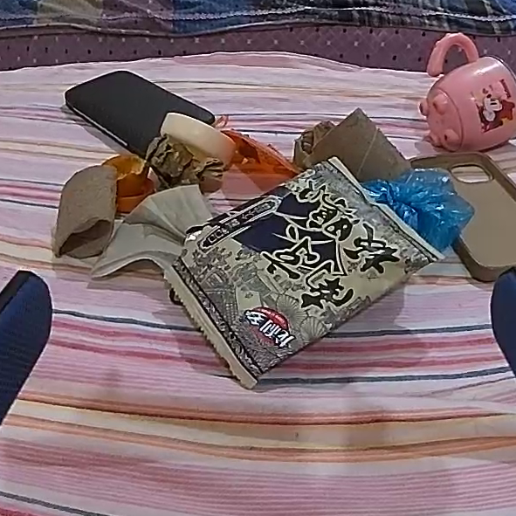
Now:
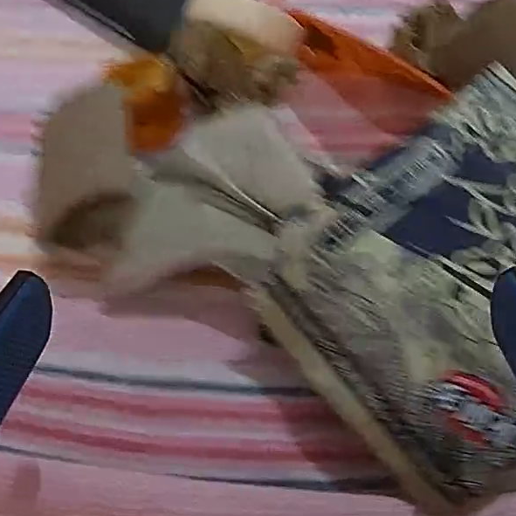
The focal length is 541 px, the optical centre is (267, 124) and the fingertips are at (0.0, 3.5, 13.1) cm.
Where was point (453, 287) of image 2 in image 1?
[268, 266]
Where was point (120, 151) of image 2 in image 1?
[106, 201]
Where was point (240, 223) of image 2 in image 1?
[168, 242]
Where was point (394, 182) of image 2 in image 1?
[246, 214]
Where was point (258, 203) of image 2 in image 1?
[179, 231]
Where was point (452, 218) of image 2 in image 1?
[274, 233]
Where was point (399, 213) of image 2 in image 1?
[244, 229]
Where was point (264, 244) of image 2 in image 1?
[178, 249]
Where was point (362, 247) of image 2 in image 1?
[223, 245]
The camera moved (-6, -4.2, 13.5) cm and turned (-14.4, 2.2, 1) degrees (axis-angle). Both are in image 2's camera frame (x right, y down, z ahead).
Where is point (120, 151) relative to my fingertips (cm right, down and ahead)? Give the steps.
Match in image 1: (106, 201)
Lens distortion: small
With the camera's turn undone = (106, 201) rotated by (14.4, -2.2, -1) degrees = (84, 67)
Shift in y = 67 - 151 = -84 px
Pixels from centre = 67 - 124 = -57 px
Depth = (focal length * move down - pixels from centre * move ahead) / shift = (541 * (-4.2) - (-57) * 13.5) / (-84) = (-2272.2 - (-769.5)) / (-84) = -1502.7 / (-84) = 17.9 cm
Right of the camera = (x - centre x) * depth / focal length = (120 - 267) * 17.9 / 541 = -4.9 cm
Down from the camera = (y - centre y) * depth / focal length = (151 - 124) * 17.9 / 541 = 0.9 cm
From the fingertips = (right, down, depth) - fingertips = (-4.9, 0.9, 17.9) - (0.0, 3.5, 13.1) = (-4.9, -2.6, 4.8) cm
If I closed now, would that point be between the fingertips? no
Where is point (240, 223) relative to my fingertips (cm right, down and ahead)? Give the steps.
Match in image 1: (168, 242)
Lens distortion: small
With the camera's turn undone = (168, 242) rotated by (14.4, -2.2, -1) degrees = (150, 106)
Shift in y = 106 - 223 = -117 px
Pixels from centre = 106 - 124 = -18 px
Depth = (focal length * move down - pixels from centre * move ahead) / shift = (541 * (-4.2) - (-18) * 13.5) / (-117) = (-2272.2 - (-243)) / (-117) = -2029.2 / (-117) = 17.3 cm
Right of the camera = (x - centre x) * depth / focal length = (240 - 267) * 17.3 / 541 = -0.9 cm
Down from the camera = (y - centre y) * depth / focal length = (223 - 124) * 17.3 / 541 = 3.2 cm
From the fingertips = (right, down, depth) - fingertips = (-0.9, 3.2, 17.3) - (0.0, 3.5, 13.1) = (-0.9, -0.3, 4.2) cm
If I closed now, would that point be between the fingertips? no
